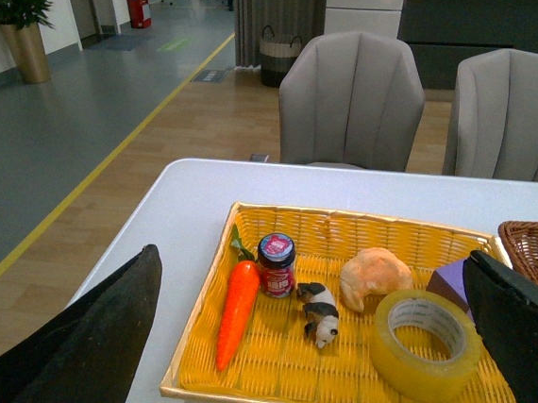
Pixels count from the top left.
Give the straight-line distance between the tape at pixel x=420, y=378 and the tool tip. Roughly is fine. That's about 35 centimetres.
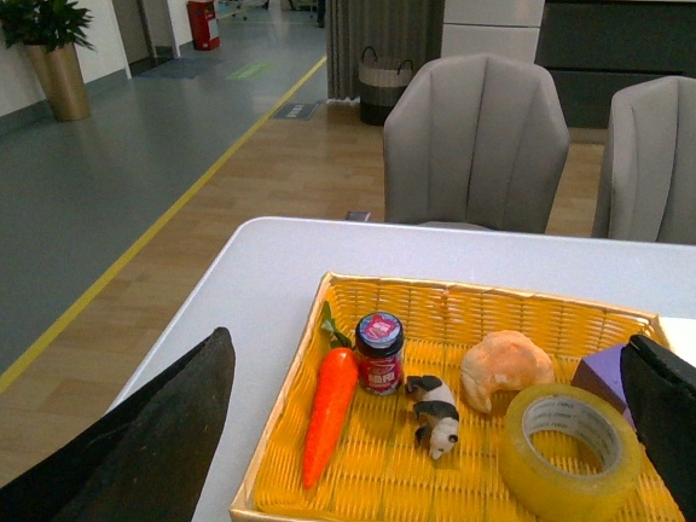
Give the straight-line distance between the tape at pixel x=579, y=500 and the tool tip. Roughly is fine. That's about 35 centimetres.
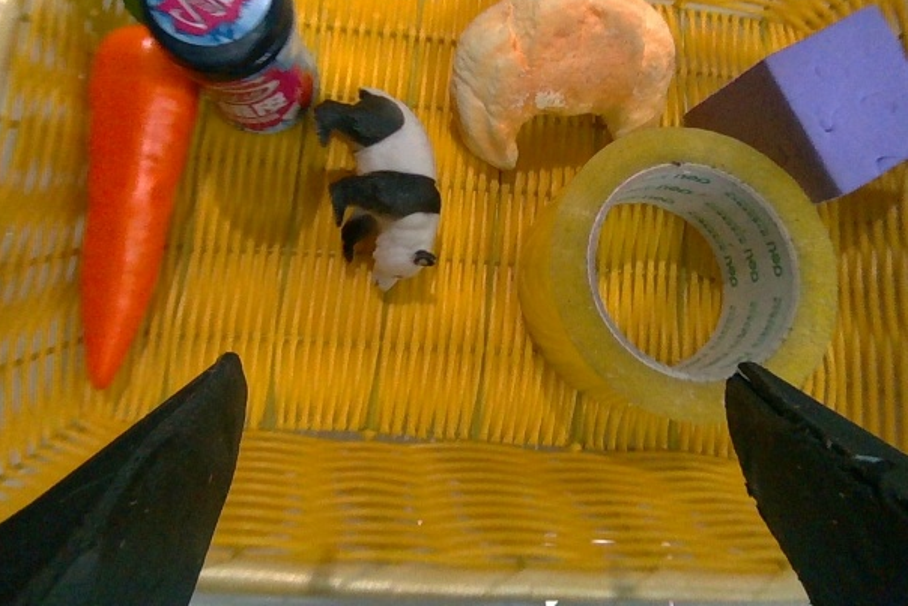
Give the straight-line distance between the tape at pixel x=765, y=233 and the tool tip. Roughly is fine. That's about 18 centimetres.
